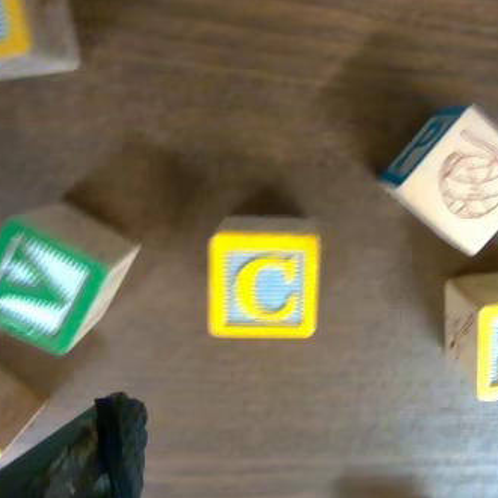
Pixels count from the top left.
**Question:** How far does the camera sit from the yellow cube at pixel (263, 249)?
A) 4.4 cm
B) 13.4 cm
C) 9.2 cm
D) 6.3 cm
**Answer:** B

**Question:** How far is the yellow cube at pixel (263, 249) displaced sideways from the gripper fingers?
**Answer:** Left: 1.3 cm

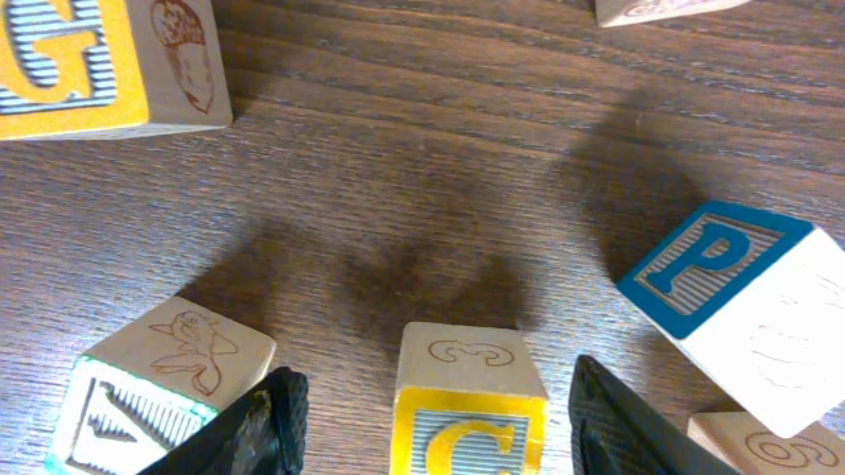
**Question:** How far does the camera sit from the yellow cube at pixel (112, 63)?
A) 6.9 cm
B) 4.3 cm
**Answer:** A

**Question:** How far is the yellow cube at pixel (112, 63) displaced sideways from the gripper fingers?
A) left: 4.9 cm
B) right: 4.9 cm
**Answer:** A

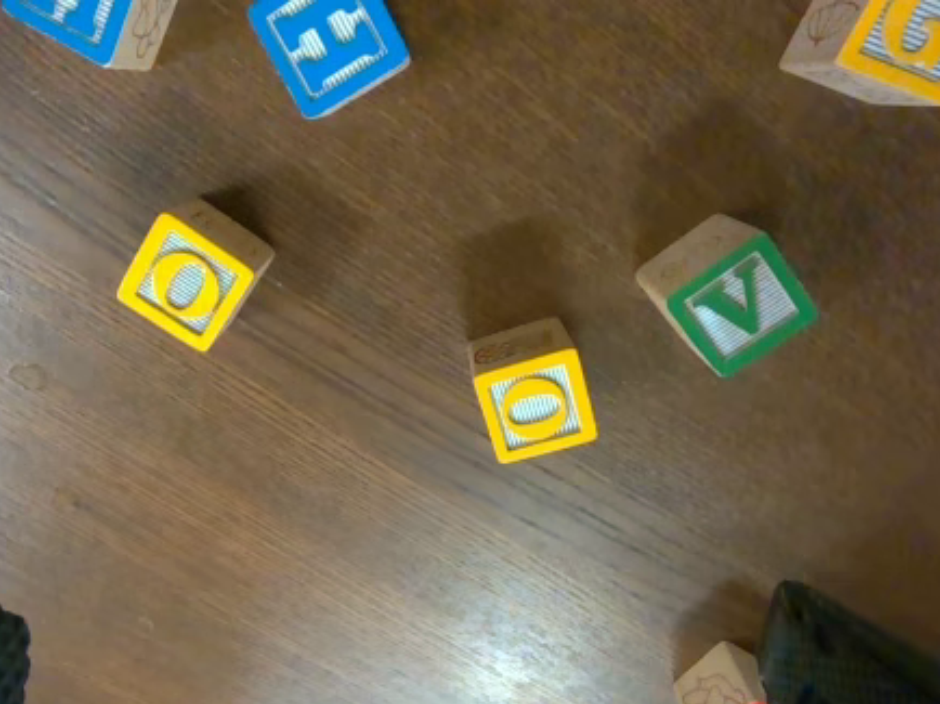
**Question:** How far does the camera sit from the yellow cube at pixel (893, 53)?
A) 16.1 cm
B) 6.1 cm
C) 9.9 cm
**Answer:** A

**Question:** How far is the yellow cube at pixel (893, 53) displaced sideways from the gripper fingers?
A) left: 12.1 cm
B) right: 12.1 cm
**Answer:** B

